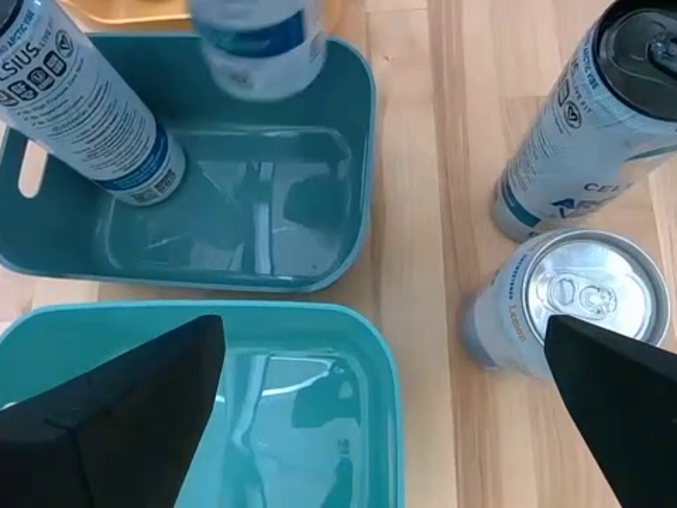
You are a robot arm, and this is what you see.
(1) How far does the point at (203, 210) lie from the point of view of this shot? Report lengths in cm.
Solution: I'd say 32.2 centimetres.
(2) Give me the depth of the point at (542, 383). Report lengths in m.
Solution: I'd estimate 0.275 metres.
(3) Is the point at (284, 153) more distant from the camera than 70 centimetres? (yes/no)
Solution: No
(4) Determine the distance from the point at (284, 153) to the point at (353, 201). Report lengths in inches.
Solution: 2.5 inches or so.
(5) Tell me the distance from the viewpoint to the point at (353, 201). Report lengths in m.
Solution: Looks like 0.306 metres.
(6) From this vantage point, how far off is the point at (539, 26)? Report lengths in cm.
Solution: About 33.6 centimetres.
